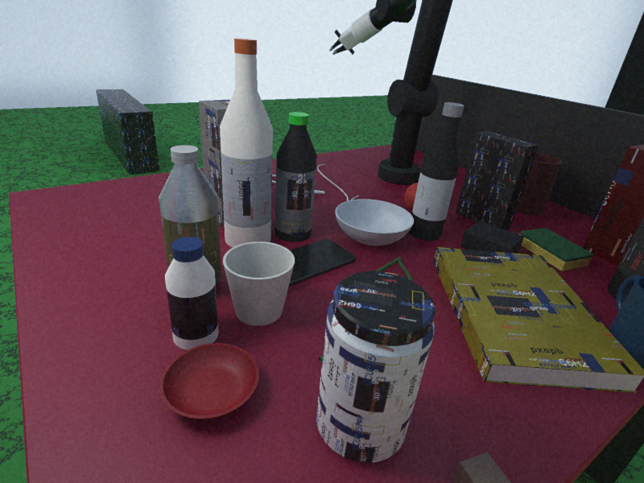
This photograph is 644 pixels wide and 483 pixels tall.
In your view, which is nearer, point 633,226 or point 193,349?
point 193,349

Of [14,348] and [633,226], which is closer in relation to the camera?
[633,226]

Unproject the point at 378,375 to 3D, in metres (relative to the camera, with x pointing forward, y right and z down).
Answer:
(0.291, 0.041, 0.097)

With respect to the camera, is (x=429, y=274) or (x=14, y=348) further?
(x=14, y=348)

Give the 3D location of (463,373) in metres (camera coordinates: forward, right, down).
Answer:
(0.448, 0.158, 0.147)

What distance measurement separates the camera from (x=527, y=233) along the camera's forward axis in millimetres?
721

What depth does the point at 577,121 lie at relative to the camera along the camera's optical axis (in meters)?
0.873

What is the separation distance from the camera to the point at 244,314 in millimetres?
481

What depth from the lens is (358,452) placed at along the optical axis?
335 millimetres

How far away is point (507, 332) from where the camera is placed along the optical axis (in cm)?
47.3

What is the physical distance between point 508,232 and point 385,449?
1.630ft

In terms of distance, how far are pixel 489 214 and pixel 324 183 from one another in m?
0.366

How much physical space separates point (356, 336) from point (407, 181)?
72.4cm

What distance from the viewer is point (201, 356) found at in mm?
423

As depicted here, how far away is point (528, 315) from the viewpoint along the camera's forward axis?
50.3cm

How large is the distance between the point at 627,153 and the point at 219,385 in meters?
0.706

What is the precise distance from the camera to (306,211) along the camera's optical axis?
65.8cm
